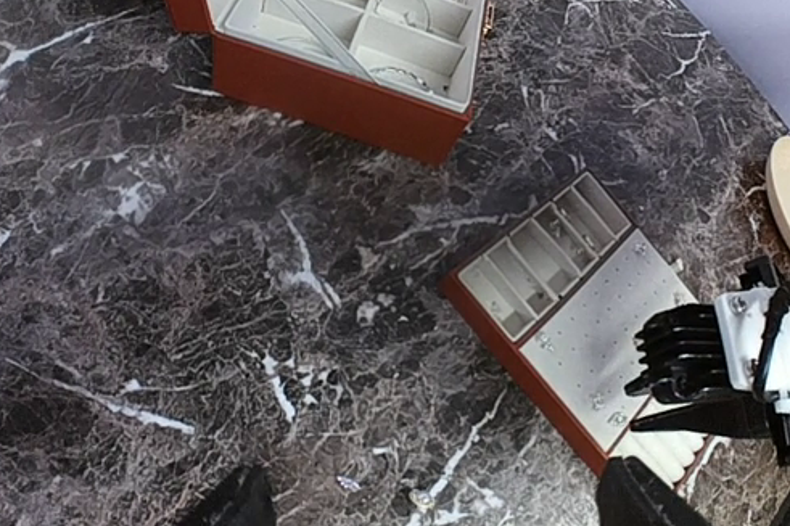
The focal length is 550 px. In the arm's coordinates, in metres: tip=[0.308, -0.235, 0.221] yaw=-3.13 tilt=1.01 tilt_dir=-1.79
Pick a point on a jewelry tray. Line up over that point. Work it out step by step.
Jewelry tray: at (559, 295)
Where the gripper would land: (302, 497)
Error right in the picture ~ 0.153 m
Error up in the picture ~ 0.127 m
Picture right, in the arm's axes = (cos(yaw), sin(yaw)) = (cos(-3.13), sin(-3.13)) = (-1.000, -0.012)
Picture up, in the arm's axes = (-sin(yaw), cos(yaw)) = (0.012, -1.000)
Move = error right * picture right + error up * picture up = 0.153 * (-1.000, -0.012) + 0.127 * (0.012, -1.000) = (-0.151, -0.129) m
Target = tip + move = (0.308, -0.235) + (-0.151, -0.129) = (0.157, -0.364) m
Length of the move = sqrt((-0.151)**2 + (-0.129)**2) = 0.199 m
Lined up already (within 0.02 m)? 0.199 >= 0.02, so no
